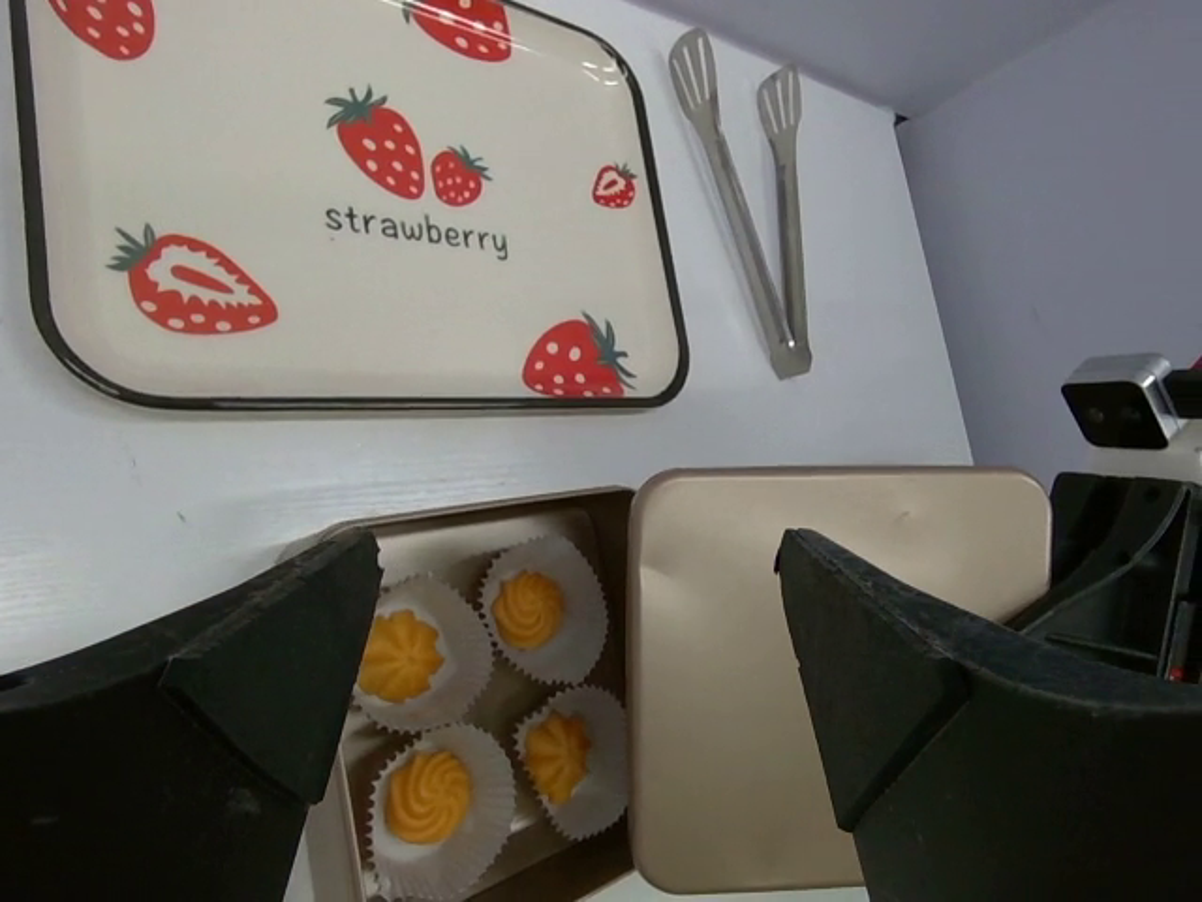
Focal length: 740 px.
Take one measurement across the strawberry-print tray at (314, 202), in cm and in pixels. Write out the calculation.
Real size ≈ 35.9 cm
Edge pixels: (27, 204), (658, 204)
Apparent size = 658 - 27 = 631 px
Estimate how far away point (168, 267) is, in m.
0.321
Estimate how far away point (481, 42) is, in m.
0.455
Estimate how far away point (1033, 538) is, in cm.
31.2
